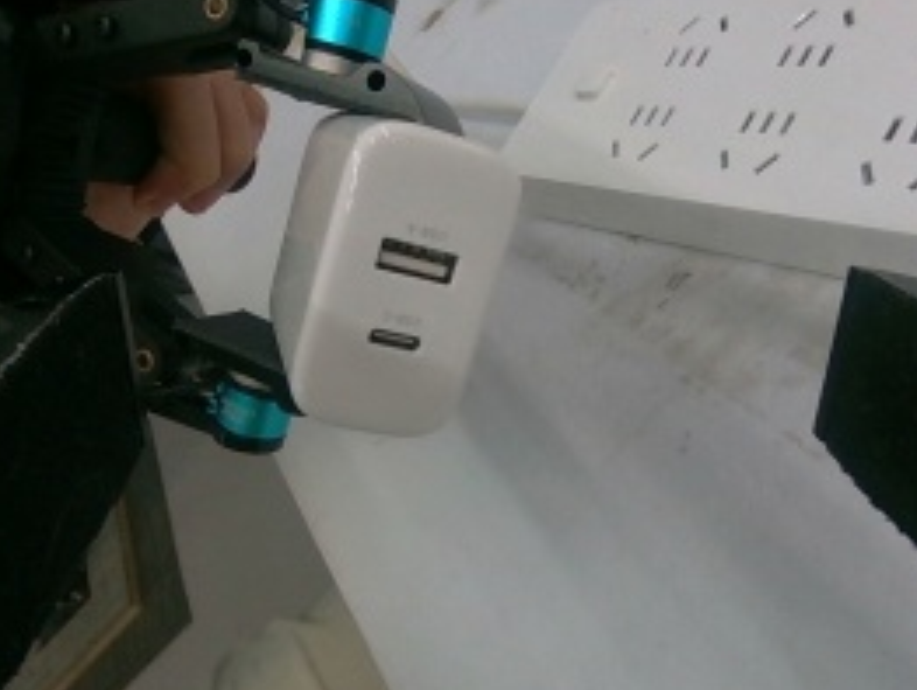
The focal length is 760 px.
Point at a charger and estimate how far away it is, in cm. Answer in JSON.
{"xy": [386, 274], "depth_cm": 11.5}
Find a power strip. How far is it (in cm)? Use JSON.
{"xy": [866, 117], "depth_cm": 20.6}
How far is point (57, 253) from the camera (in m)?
0.159
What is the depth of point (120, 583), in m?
1.582
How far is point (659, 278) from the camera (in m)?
0.260
